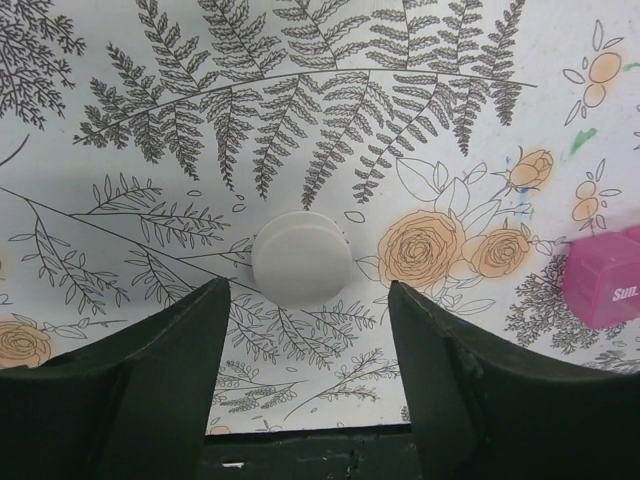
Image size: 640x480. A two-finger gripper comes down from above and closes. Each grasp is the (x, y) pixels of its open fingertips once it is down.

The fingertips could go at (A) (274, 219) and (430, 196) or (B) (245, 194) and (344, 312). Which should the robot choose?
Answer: B

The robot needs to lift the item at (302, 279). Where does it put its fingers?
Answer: [[230, 280], [372, 237]]

